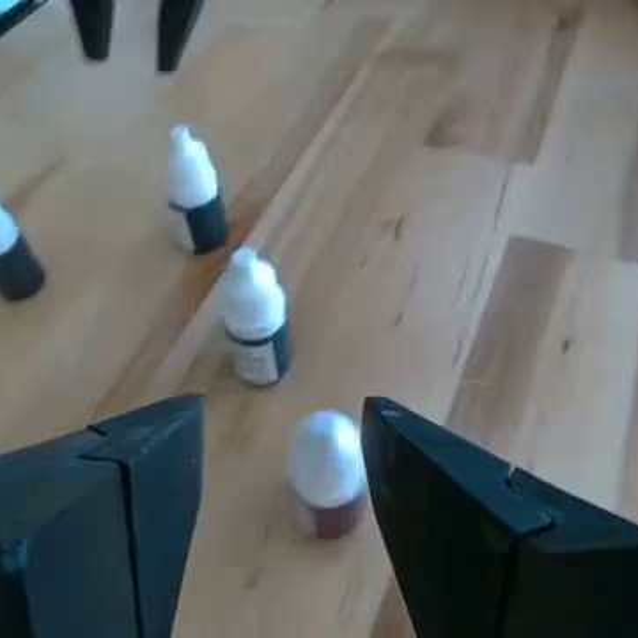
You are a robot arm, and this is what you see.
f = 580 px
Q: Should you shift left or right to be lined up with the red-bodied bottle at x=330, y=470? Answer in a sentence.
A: To reach the red-bodied bottle at x=330, y=470, the hand has to go right.
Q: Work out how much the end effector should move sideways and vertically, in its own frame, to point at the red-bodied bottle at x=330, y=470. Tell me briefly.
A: Shift 1.0 centimetres right and 2.1 centimetres down.
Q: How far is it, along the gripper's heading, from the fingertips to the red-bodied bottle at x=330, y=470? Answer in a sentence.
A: For the fingertips to be even with the red-bodied bottle at x=330, y=470, the arm must advance 1.3 centimetres.
